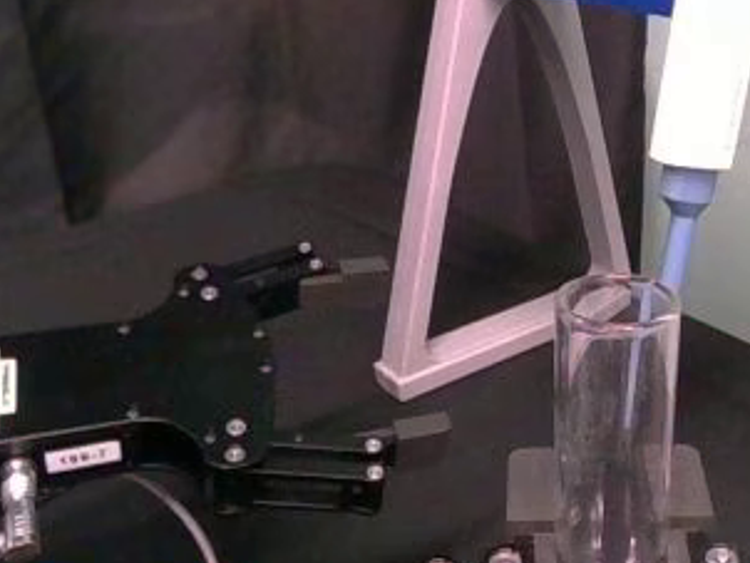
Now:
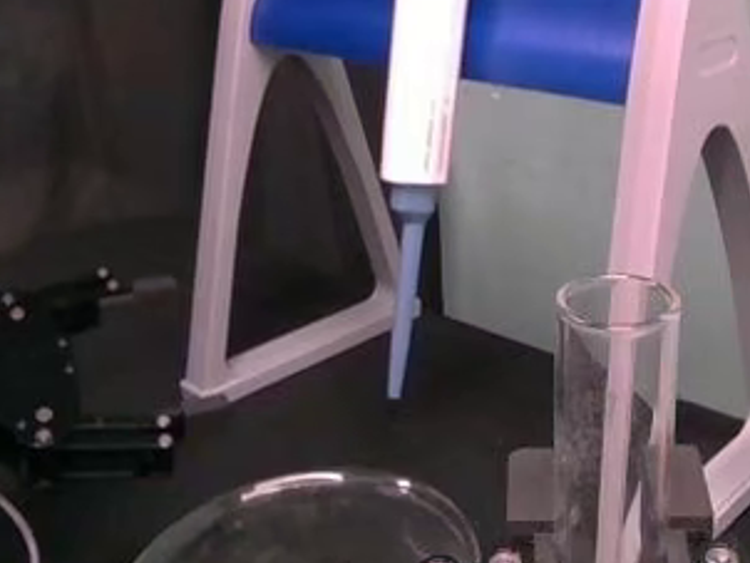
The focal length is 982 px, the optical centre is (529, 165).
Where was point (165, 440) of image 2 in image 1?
[375, 471]
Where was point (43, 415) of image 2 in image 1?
[235, 428]
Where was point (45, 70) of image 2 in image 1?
[243, 4]
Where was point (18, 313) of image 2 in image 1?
[210, 293]
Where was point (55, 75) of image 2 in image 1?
[253, 10]
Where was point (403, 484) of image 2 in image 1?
out of view
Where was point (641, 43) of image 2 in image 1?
out of view
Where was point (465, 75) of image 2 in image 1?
out of view
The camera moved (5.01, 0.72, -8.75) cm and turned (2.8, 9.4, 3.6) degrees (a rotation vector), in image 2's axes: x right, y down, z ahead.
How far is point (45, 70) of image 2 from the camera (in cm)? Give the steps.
Match in image 1: (243, 4)
Lens distortion: small
Without the rotation = (243, 4) rotated by (-2.8, -9.4, -3.6) degrees = (52, 69)
Disparity in x = 52 - 45 = 7 px, too small to triangulate
Estimated depth ≈ 80.5 cm
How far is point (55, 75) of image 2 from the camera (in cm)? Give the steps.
Match in image 1: (253, 10)
Lens distortion: small
Without the rotation = (253, 10) rotated by (-2.8, -9.4, -3.6) degrees = (63, 75)
Disparity in x = 63 - 55 = 8 px, too small to triangulate
Estimated depth ≈ 81.1 cm
